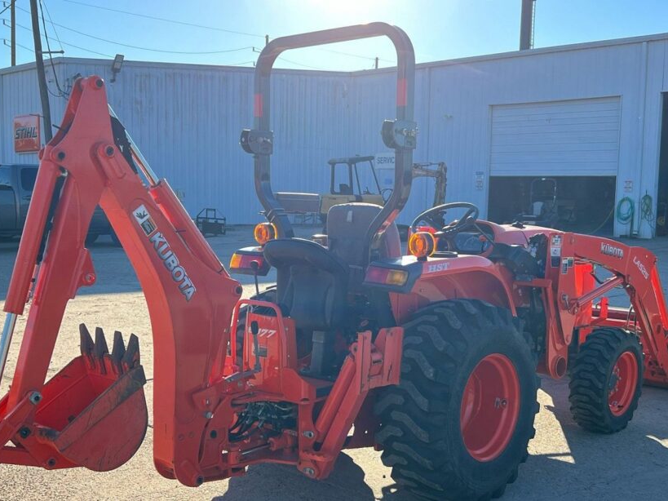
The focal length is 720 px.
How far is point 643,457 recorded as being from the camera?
4858 mm

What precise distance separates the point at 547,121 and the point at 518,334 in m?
21.4

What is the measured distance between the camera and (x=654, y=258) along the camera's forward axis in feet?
20.0

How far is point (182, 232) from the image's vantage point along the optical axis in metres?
3.46

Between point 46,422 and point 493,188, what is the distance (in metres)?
25.8

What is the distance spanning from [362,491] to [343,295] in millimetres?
1169

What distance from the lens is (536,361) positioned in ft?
14.8

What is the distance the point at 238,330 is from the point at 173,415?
0.91 meters

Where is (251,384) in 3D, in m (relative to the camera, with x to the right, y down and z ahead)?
(-0.43, 0.69, 3.73)

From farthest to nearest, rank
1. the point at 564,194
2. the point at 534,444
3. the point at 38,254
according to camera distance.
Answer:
1. the point at 564,194
2. the point at 534,444
3. the point at 38,254

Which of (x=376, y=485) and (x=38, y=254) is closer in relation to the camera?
(x=38, y=254)

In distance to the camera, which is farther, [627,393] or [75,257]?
[627,393]

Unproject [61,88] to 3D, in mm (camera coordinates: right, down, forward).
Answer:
(-9380, -5575, 24973)

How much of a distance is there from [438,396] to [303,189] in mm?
26003

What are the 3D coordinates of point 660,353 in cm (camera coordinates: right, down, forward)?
(282, 89, 621)

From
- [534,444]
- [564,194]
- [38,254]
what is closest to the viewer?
[38,254]

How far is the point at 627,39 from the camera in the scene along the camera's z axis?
2221cm

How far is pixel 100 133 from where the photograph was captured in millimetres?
3200

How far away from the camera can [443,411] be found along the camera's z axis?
12.0 feet

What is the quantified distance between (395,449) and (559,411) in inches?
104

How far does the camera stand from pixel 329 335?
398 cm

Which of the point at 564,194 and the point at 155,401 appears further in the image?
the point at 564,194

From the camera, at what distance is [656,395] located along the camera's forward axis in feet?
21.0
